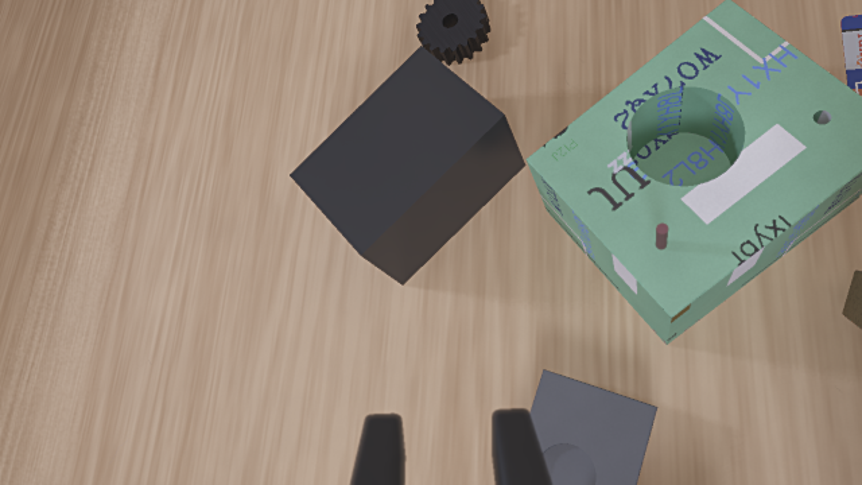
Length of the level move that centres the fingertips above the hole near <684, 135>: 0.131 m
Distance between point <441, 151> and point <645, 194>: 0.093 m
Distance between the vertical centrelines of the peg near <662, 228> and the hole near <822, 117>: 0.075 m
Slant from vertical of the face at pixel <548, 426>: 90 deg
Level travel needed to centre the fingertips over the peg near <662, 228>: 0.086 m
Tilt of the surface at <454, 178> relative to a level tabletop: 90 deg
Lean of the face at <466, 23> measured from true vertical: 90 deg
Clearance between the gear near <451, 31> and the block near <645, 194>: 0.103 m
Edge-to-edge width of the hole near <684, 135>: 0.044 m
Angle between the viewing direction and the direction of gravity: 26 deg
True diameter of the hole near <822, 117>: 0.006 m
